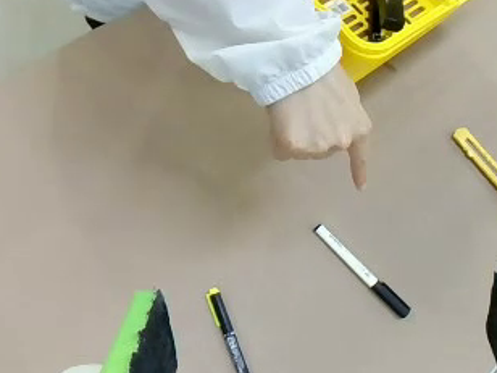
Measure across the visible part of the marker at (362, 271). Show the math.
Actual size ≈ 13.7 cm
Edges: (316, 227), (407, 314)
Size in the image = √((407 - 316)² + (314 - 227)²) = 126 px
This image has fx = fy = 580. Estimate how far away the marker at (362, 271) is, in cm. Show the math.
Depth = focal length × actual size / size in the image = 580 × 13.7 / 126 = 63.1 cm
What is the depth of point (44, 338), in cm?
49.2
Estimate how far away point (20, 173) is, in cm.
55.9
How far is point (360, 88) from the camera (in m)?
0.720
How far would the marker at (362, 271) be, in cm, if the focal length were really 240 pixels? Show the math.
Depth = focal length × actual size / size in the image = 240 × 13.7 / 126 = 26.1 cm
